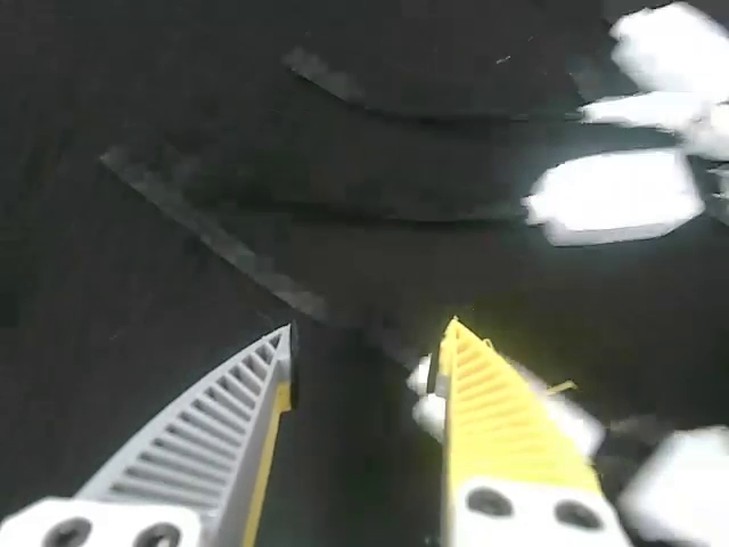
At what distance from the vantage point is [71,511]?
69 mm

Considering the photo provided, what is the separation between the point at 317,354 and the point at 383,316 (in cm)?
2.7

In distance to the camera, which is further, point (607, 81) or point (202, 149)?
point (607, 81)

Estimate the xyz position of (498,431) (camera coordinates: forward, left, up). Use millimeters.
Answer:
(83, -24, -27)

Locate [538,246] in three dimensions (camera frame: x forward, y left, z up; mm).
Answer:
(200, -72, 7)

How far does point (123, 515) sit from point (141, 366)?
0.10 meters

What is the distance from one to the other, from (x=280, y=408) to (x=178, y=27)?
0.17m

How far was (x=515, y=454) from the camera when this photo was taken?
7.9 cm

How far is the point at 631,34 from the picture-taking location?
23.2 centimetres

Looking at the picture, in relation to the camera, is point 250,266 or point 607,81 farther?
point 607,81

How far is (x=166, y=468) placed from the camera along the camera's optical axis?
0.08m

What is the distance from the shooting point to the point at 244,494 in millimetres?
84

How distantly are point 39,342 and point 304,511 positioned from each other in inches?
3.85

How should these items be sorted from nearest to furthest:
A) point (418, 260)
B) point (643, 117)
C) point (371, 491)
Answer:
point (371, 491) → point (418, 260) → point (643, 117)

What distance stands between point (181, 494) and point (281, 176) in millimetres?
135

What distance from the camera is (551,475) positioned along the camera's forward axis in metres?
0.07

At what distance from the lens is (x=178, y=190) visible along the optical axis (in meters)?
0.18

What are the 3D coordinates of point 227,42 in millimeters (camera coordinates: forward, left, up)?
(208, 49, 89)

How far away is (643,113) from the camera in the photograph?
0.21 m

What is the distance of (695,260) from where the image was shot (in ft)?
0.68

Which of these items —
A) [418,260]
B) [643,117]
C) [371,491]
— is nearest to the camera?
[371,491]

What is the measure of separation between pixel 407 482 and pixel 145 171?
139mm

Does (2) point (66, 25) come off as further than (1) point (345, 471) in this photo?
Yes
